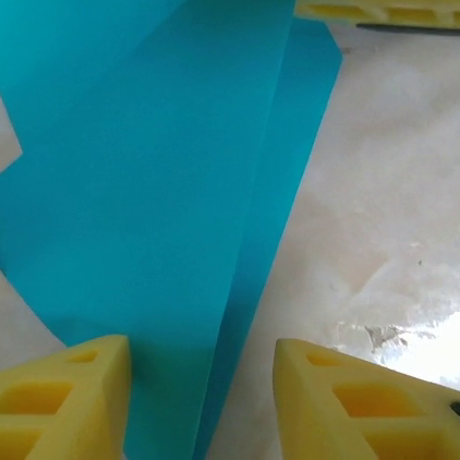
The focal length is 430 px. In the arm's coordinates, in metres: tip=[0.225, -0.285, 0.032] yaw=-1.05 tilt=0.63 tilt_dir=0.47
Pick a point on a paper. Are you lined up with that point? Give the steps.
Paper: at (154, 188)
Spot straight below the gripper: (201, 347)
Gap right in the picture ≈ -0.013 m
Gap up in the picture ≈ 0.041 m
Picture right, in the arm's axes = (cos(yaw), sin(yaw)) = (cos(-1.05), sin(-1.05)) = (0.498, -0.867)
Picture up, in the arm's axes = (-sin(yaw), cos(yaw)) = (0.867, 0.498)
Move = gap right × picture right + gap up × picture up = -0.013 × (0.498, -0.867) + 0.041 × (0.867, 0.498) = (0.029, 0.032) m
Target = tip + move = (0.225, -0.285) + (0.029, 0.032) = (0.254, -0.253) m
Length of the move = √(0.029² + 0.032²) = 0.043 m
Lined up (within 0.02 m)? 0.043 ≥ 0.02, so no
